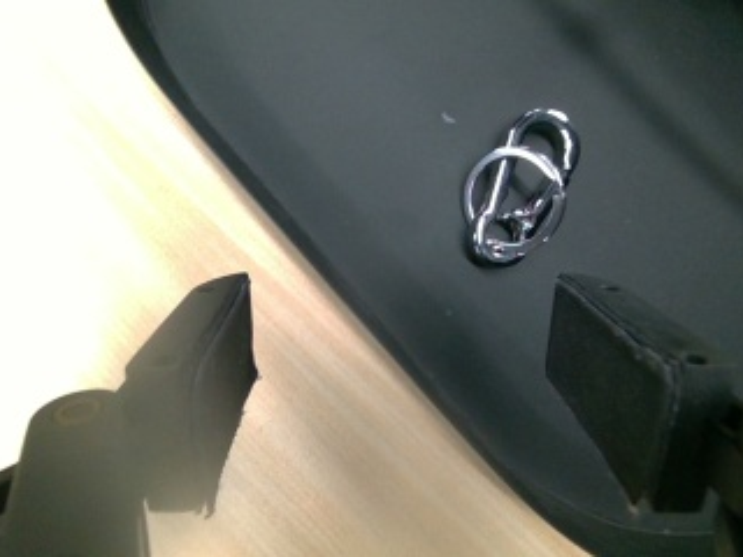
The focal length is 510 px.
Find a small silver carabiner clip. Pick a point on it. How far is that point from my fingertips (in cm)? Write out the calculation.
Where the fingertips would meet: at (396, 307), depth ~ 11.2 cm
Small silver carabiner clip: at (530, 223), depth ~ 15.6 cm
Ahead = object depth - fingertip depth = 15.6 - 11.2 = 4.4 cm
Right of the fingertips ~ 4.5 cm
Down from the fingertips ~ -2.3 cm
Distance = sqrt(ahead**2 + right**2 + down**2) = sqrt(4.4**2 + 4.5**2 + (-2.3)**2) = 6.7 cm
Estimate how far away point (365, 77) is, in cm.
15.8
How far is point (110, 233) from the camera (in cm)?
16.2
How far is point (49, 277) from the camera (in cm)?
16.3
